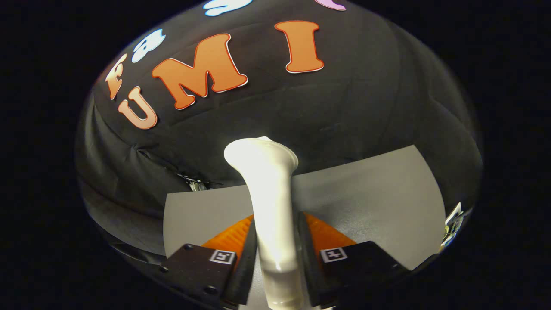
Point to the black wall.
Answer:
[366,107]

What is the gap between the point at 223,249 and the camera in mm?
74

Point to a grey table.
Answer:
(379,202)

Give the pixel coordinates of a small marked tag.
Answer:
[333,255]

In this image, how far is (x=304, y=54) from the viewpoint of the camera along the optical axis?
40.8cm

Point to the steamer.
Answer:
[270,202]
